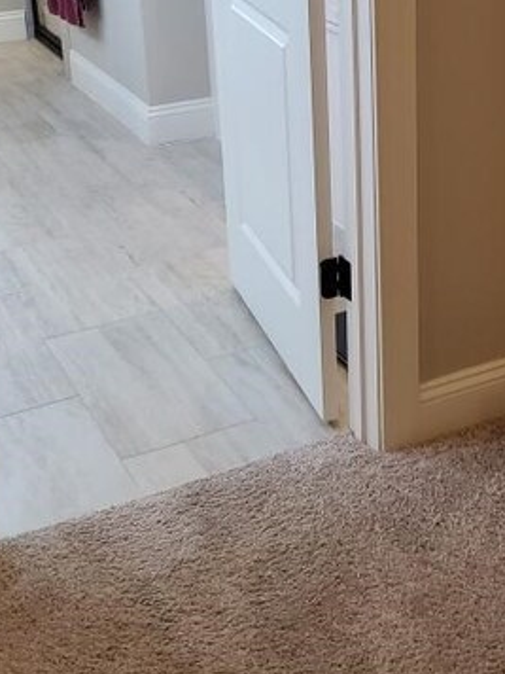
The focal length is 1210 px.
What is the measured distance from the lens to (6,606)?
6.91 feet

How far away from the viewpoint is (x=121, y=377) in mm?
2779

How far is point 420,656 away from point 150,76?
103 inches

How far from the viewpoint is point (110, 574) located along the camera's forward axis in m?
2.15

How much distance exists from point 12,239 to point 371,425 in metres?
1.50

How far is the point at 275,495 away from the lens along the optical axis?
2.30 meters

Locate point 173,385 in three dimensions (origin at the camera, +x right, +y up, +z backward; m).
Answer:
(-0.17, -0.10, -2.72)

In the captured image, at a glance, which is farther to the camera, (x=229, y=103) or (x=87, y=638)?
(x=229, y=103)

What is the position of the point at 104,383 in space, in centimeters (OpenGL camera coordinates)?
(-32, -10, -276)

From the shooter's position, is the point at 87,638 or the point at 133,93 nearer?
the point at 87,638

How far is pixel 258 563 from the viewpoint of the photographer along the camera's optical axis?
214 centimetres

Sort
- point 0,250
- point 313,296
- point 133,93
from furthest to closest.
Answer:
point 133,93 > point 0,250 > point 313,296

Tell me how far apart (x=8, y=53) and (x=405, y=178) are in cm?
347

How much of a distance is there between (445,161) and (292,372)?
26.9 inches

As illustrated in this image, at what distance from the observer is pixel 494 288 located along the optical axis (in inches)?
92.2

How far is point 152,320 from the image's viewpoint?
3005 mm

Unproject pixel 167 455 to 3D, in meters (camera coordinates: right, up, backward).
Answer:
(-0.16, -0.23, -2.48)

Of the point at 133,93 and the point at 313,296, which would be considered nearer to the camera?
the point at 313,296

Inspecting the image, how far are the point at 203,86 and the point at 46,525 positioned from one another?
2.20 m

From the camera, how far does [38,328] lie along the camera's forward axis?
3022 millimetres

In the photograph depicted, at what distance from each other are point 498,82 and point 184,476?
0.96m

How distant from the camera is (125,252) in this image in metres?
3.37

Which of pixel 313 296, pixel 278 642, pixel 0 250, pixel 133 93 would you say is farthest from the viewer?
pixel 133 93
